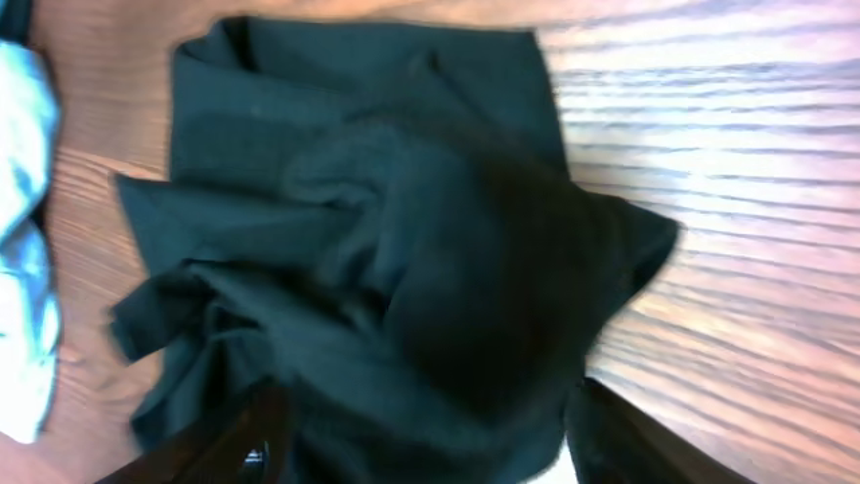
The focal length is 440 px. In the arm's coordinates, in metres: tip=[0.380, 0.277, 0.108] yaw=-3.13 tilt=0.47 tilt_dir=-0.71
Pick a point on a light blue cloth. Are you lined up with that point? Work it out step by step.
Light blue cloth: at (28, 106)
Spot straight below the gripper: (517, 283)
Offset right in the picture ≈ -0.349 m
Offset up in the picture ≈ 0.102 m
Picture right, in the arm's axes = (cos(yaw), sin(yaw)) = (cos(-3.13), sin(-3.13)) = (-1.000, -0.012)
Picture up, in the arm's axes = (-sin(yaw), cos(yaw)) = (0.012, -1.000)
Move = offset right · picture right + offset up · picture up = -0.349 · (-1.000, -0.012) + 0.102 · (0.012, -1.000) = (0.350, -0.098) m
Target = tip + move = (0.380, 0.277) + (0.350, -0.098) = (0.730, 0.179) m
Length of the move = √(0.350² + (-0.098)²) = 0.363 m
Lined up (within 0.02 m)? 0.363 ≥ 0.02, so no
